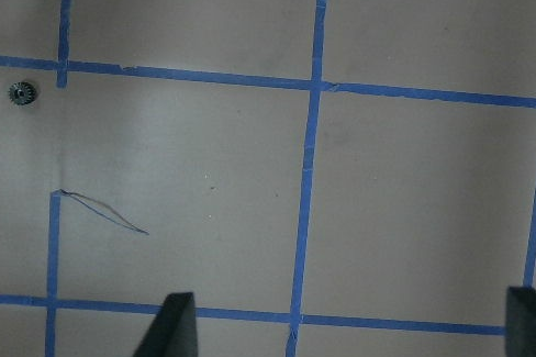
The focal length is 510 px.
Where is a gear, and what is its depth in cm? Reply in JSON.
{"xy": [23, 92], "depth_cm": 49.3}
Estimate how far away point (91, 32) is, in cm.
49.2
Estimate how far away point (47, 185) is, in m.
0.504
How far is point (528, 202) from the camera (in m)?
0.523
